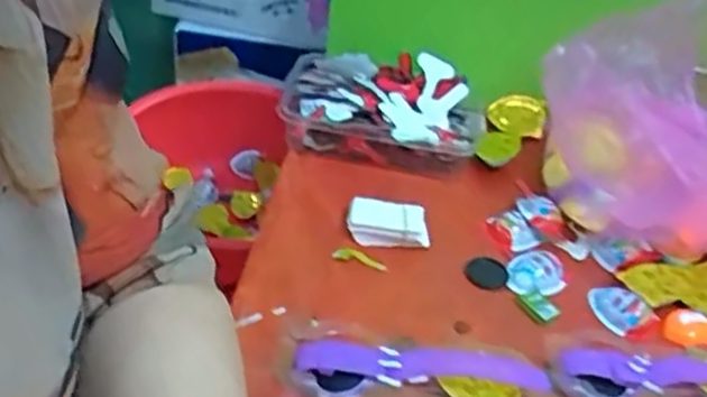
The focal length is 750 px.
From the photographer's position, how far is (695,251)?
548 mm

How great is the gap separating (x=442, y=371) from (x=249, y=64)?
1.39m

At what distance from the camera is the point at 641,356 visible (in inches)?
18.68

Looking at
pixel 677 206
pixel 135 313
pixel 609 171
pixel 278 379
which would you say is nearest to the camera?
pixel 135 313

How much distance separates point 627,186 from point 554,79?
126 mm

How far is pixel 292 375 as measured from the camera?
0.43m

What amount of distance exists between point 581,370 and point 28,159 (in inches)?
13.57

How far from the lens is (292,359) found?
1.441 ft

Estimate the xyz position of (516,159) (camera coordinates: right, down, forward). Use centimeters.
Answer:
(14.4, -3.4, 66.5)

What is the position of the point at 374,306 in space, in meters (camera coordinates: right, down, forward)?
(0.014, 0.074, 0.517)

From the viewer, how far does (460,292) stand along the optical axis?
1.731ft

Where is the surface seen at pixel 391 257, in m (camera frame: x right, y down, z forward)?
(0.027, 0.043, 0.550)

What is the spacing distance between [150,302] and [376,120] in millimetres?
347

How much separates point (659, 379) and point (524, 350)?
3.20 inches

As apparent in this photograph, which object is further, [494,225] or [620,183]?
[494,225]

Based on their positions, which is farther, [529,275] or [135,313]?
[529,275]

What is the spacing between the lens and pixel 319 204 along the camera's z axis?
593 mm

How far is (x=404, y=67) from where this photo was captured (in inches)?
26.83

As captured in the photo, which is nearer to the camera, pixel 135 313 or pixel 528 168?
pixel 135 313

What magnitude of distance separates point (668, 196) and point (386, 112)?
0.830ft

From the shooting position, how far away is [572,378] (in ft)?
1.49

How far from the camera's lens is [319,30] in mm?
1688

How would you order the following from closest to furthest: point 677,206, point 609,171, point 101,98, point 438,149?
point 101,98
point 677,206
point 609,171
point 438,149
